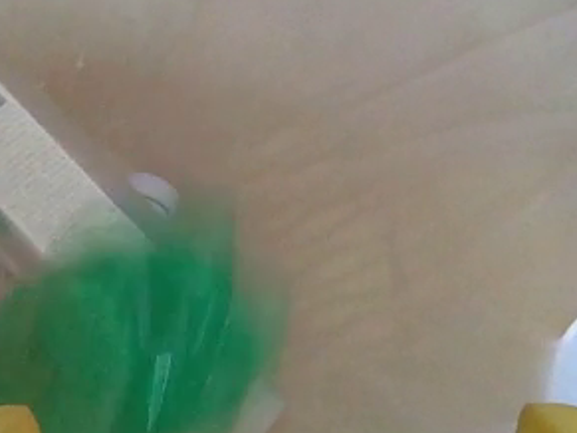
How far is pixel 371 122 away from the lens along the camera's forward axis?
0.297 m

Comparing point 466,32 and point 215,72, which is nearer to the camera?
point 466,32

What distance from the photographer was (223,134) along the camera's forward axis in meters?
0.364

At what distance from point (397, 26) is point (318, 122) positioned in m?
0.063

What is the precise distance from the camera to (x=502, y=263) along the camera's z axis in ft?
0.815

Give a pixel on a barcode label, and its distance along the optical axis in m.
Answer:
(28,179), 0.297 m

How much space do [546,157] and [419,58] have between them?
0.058 meters

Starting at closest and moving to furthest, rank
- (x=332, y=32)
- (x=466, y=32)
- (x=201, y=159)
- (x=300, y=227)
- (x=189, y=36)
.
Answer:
(x=466, y=32), (x=332, y=32), (x=189, y=36), (x=300, y=227), (x=201, y=159)

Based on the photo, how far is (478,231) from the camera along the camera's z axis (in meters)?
0.259

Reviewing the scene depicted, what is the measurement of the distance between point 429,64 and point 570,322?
3.85 inches

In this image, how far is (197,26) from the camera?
0.314 meters

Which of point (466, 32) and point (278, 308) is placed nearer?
point (466, 32)

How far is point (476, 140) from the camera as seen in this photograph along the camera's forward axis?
0.259m

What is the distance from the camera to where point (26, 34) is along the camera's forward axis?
31.8cm

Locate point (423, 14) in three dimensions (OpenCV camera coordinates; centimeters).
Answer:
(4.5, -6.7, 25.8)

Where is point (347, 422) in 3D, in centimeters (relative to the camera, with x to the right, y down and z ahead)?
(2.1, 7.3, 28.6)

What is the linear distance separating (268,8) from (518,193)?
11.8 centimetres

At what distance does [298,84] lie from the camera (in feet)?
1.029
